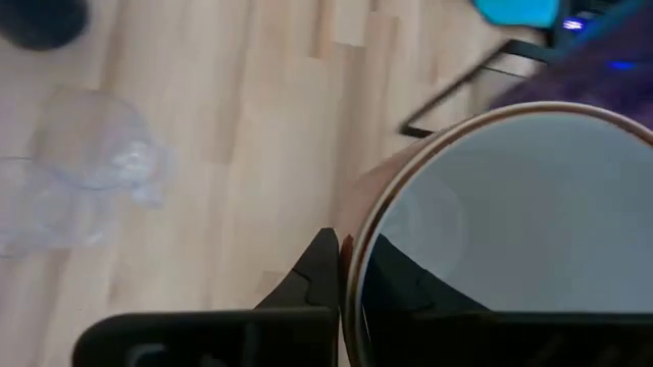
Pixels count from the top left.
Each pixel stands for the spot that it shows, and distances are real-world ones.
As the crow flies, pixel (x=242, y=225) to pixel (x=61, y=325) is 18.3 cm.
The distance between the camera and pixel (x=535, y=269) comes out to 12.2 cm.
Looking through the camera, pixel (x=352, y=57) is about 39.2 cm away.
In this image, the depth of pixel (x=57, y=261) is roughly 30.5 cm.
